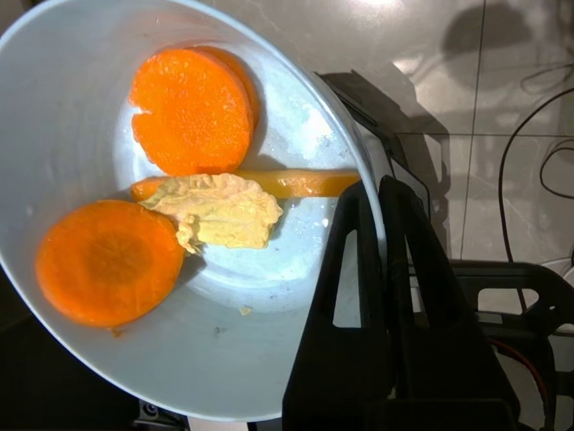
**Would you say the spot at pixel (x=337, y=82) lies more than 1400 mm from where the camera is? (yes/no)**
No

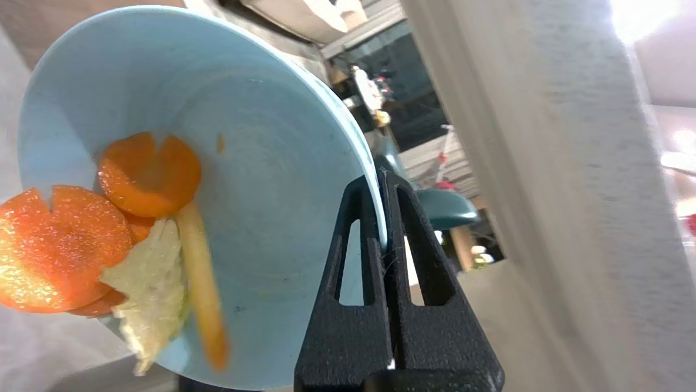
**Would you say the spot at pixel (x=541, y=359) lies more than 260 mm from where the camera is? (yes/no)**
Yes

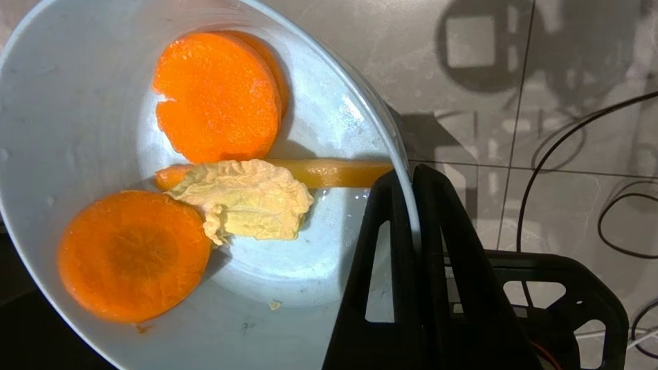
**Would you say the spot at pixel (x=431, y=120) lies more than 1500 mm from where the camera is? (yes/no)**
No

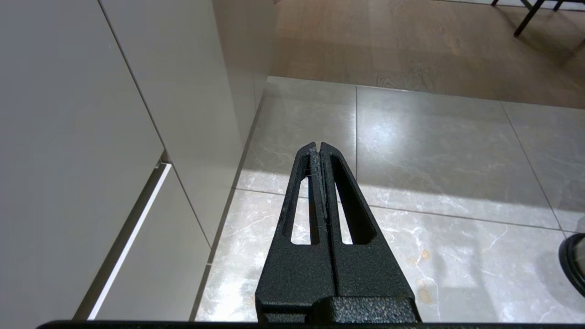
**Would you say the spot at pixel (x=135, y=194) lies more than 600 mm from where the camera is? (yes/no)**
No

